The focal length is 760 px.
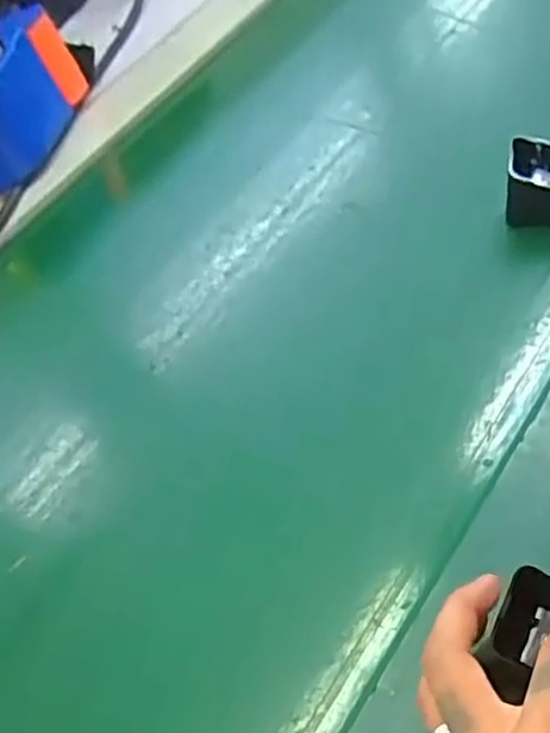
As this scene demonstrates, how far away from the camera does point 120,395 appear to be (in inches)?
23.70

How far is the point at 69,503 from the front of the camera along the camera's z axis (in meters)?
0.555

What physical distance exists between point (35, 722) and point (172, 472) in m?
0.191

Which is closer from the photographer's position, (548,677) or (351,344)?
(548,677)

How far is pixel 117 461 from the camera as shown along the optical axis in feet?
1.850

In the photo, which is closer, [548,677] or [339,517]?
[548,677]

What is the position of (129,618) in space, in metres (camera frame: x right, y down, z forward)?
(-0.102, 0.180, 0.533)

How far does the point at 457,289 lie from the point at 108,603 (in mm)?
322

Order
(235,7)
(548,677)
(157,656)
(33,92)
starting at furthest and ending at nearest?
(235,7) → (33,92) → (157,656) → (548,677)

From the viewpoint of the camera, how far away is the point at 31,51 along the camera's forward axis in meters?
0.655

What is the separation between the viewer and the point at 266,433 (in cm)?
55.4

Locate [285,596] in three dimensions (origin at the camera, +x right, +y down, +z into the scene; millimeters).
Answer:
(7, 168, 536)

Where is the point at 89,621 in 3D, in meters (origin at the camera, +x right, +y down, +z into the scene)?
(-0.128, 0.180, 0.528)

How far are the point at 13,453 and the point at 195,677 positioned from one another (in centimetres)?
20.2

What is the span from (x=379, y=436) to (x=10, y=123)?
1.139 feet

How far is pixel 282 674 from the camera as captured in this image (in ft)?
1.677

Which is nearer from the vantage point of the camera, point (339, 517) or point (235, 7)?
point (339, 517)

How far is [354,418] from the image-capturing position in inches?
21.31

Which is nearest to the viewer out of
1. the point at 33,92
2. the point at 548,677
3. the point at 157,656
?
the point at 548,677

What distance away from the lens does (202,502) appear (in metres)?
0.557

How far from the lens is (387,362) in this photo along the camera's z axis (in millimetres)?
531

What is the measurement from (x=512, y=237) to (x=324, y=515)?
227 mm

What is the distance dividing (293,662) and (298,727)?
0.204 m
